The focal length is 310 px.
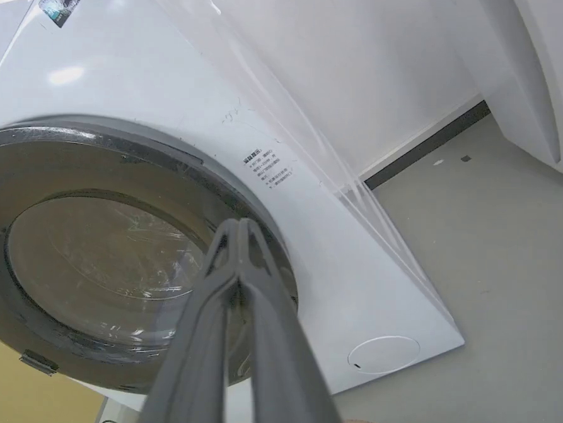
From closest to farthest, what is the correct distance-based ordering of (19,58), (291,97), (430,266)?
(19,58) < (430,266) < (291,97)

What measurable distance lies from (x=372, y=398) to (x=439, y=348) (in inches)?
5.93

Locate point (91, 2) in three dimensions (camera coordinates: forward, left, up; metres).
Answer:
(0.230, 0.156, 0.173)

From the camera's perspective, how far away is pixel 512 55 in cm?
48.6

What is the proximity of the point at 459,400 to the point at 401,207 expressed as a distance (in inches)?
17.88

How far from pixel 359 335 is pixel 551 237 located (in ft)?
1.23

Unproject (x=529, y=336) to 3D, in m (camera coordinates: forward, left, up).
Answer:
(0.509, -0.371, -0.188)

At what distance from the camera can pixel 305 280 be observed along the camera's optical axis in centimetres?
42.5

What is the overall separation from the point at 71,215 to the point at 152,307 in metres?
0.21

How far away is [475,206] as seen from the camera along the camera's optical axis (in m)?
0.71

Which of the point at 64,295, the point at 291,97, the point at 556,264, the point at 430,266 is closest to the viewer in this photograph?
the point at 64,295

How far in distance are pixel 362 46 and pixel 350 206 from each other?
20.74 inches

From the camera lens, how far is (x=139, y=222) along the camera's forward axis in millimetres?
404

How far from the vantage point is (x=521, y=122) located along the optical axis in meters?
0.61

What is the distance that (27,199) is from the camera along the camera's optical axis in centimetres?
31.2

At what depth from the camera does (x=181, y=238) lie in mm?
426

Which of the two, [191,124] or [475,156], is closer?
[191,124]

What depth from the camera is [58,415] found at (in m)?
0.90

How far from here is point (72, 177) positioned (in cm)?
29.3

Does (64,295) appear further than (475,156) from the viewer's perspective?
No

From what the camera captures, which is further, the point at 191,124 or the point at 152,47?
the point at 191,124

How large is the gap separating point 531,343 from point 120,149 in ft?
2.04

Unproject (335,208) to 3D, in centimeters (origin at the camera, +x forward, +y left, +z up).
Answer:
(36.4, -6.0, 0.4)
